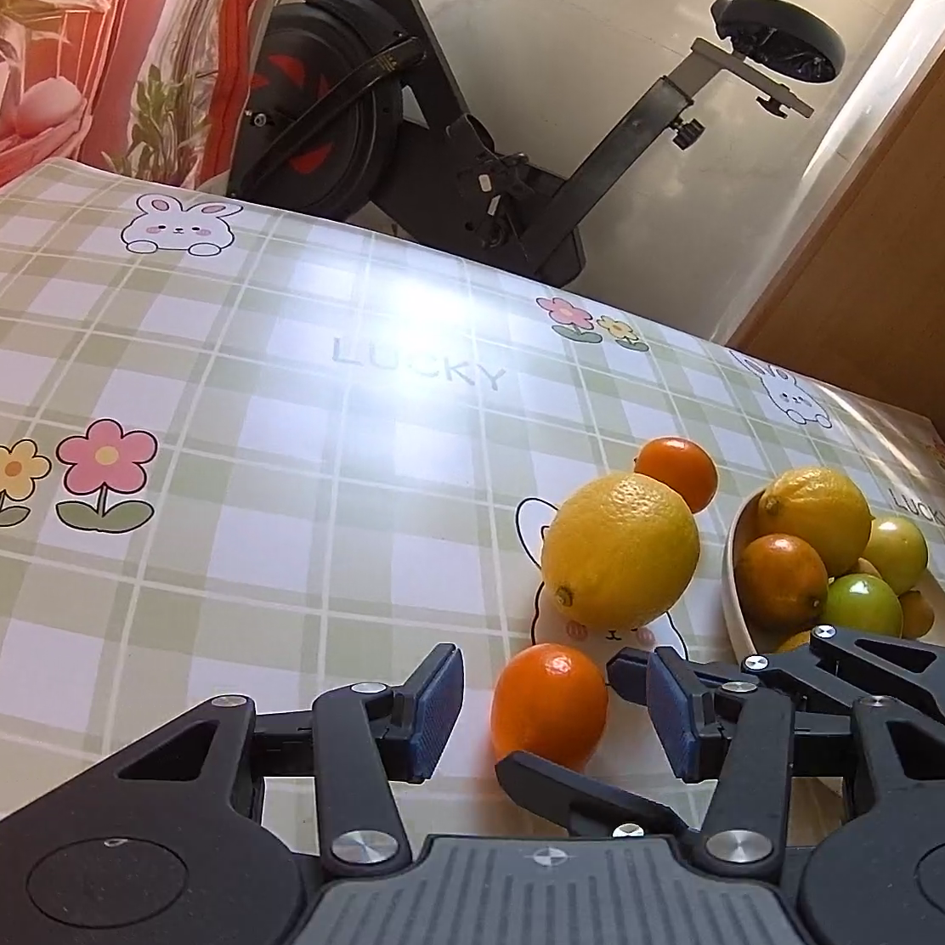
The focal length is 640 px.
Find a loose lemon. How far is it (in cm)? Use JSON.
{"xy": [620, 552], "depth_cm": 20.7}
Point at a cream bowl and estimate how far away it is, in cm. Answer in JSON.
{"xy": [735, 582], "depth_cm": 26.4}
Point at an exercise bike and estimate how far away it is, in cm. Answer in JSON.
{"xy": [480, 132], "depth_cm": 74.4}
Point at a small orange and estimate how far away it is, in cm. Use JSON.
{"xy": [550, 705], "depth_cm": 17.4}
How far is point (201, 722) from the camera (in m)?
0.081
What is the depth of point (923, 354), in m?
0.595
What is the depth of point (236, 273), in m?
0.287
